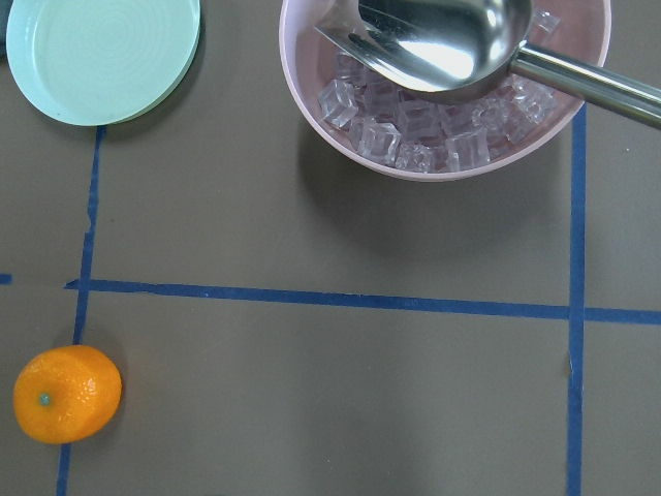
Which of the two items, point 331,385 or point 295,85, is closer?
point 295,85

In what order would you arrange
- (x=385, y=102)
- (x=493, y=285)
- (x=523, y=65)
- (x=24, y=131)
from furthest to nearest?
(x=24, y=131) > (x=493, y=285) > (x=385, y=102) > (x=523, y=65)

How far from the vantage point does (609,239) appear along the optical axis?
35.9cm

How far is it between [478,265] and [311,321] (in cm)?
14.0

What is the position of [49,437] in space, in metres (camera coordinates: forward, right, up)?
(0.355, -0.211, -0.143)

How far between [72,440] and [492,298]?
13.33 inches

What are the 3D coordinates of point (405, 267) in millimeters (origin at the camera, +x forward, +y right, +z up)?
(379, 59, -17)

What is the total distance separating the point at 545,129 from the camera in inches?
11.54

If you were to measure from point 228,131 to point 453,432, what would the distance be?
1.002 feet

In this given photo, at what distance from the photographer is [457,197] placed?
14.89 inches

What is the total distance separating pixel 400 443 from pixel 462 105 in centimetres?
25.5

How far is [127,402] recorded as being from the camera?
400mm

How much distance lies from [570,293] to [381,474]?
0.654 ft

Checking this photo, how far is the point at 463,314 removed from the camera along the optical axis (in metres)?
0.369

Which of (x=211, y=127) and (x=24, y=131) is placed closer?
(x=211, y=127)

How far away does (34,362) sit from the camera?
0.365 metres

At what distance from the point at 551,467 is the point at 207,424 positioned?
267mm

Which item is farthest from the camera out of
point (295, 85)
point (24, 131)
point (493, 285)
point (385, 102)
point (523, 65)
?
point (24, 131)

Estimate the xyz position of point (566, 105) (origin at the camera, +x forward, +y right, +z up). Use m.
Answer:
(0.297, 0.147, 0.088)

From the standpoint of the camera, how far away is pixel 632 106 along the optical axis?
10.08 inches

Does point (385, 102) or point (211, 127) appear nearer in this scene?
point (385, 102)

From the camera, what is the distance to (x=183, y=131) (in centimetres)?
41.8

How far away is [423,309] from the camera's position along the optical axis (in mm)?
374
